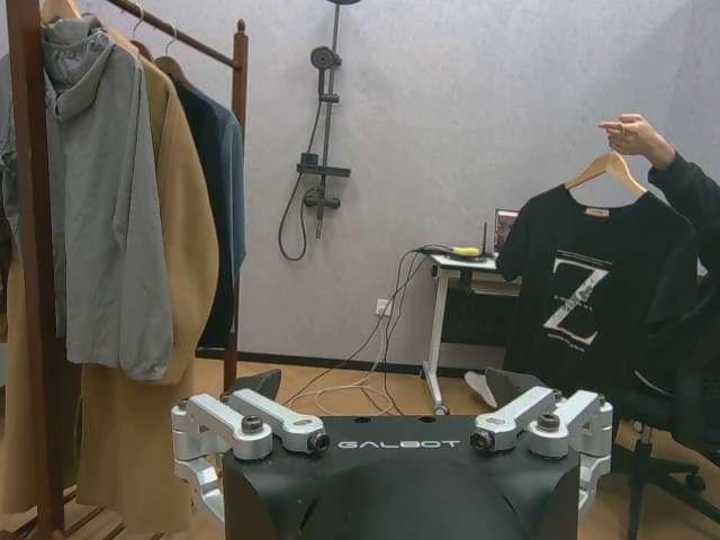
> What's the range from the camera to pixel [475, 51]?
2241 millimetres
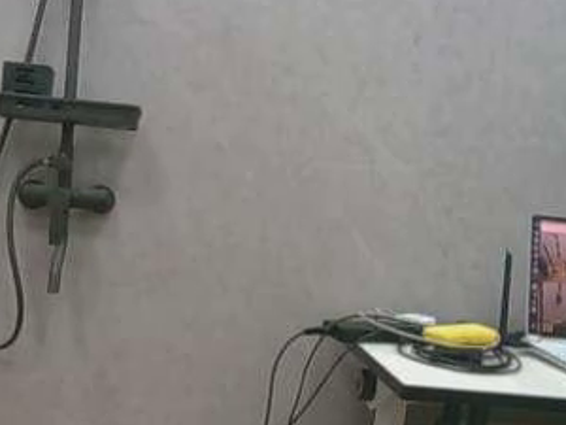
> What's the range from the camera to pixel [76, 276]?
1488 millimetres
